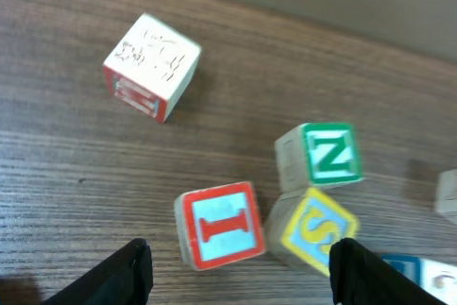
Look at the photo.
Operator: Compared with the right side of the image, does the left side show more or less of the pale wooden cube at pixel (309, 222)?
Robot: less
Operator: Camera's-eye view: which sideways move, right or left, would risk hitting the letter-A cube at pixel (149, 64)?
Robot: left
Operator: If the wrist camera were rolled a half turn about its viewing axis before the shot, which side of the red-faced cube at pixel (221, 239) would the letter-A cube at pixel (149, 64) appear on, right or left?
Robot: right
Operator: With zero at the image's left edge, would a horizontal ruler reading at the red-faced cube at pixel (221, 239) exceed one at the pale wooden cube at pixel (309, 222)?
Robot: no
